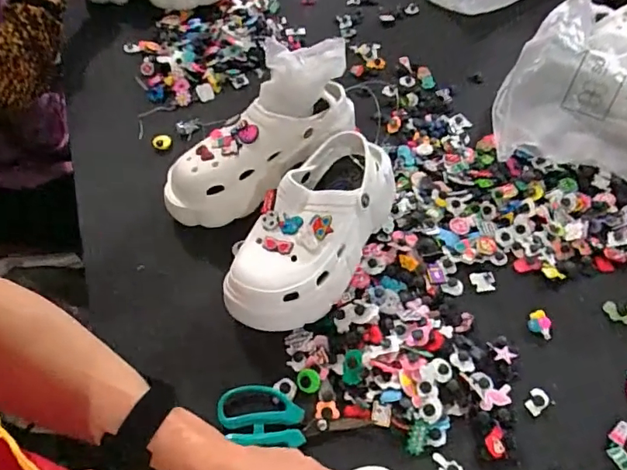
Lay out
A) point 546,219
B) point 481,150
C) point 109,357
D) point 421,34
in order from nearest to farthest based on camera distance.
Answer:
point 109,357 < point 546,219 < point 481,150 < point 421,34

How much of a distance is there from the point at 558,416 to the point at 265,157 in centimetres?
42.5

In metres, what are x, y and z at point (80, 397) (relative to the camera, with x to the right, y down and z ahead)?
(-0.149, 0.104, 0.320)

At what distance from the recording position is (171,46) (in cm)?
83.1

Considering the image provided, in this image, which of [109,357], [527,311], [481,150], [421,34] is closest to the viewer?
[109,357]

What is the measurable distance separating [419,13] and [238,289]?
654mm

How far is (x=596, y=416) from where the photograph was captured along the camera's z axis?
506 millimetres

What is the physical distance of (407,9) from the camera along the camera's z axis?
889 millimetres

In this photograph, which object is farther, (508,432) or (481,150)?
(481,150)

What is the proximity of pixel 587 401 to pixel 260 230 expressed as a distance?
15.01 inches

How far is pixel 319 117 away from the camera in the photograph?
61.4cm

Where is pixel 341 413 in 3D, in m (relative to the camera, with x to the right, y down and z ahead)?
(0.028, 0.178, 0.499)

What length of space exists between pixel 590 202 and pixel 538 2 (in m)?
0.427

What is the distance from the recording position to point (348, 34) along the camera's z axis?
2.948 ft

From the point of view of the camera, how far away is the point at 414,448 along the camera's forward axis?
483 millimetres

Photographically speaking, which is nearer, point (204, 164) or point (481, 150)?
point (204, 164)

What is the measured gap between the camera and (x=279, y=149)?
0.612 metres

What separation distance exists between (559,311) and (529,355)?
0.073 m

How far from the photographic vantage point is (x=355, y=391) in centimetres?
50.8

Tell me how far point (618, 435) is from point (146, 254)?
54.8 cm

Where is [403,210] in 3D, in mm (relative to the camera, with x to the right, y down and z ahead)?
(114, -31, 639)

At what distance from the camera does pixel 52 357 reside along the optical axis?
1.027 feet
